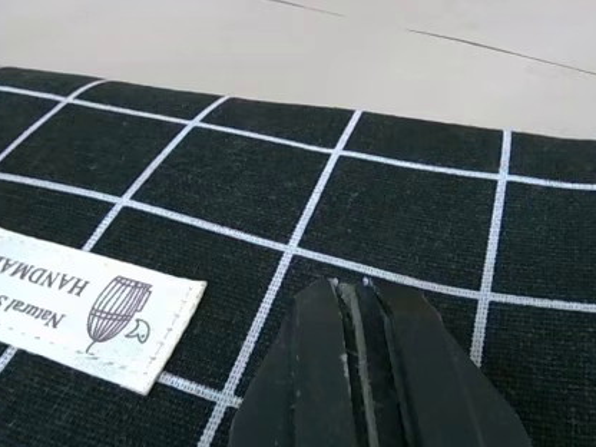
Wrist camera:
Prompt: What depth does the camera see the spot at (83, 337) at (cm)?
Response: 10.7

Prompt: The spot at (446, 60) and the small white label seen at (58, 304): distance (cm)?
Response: 16.4

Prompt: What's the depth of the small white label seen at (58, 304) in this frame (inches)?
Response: 4.5

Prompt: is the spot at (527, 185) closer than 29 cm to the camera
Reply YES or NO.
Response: YES

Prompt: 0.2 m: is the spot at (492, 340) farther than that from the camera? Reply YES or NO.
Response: NO

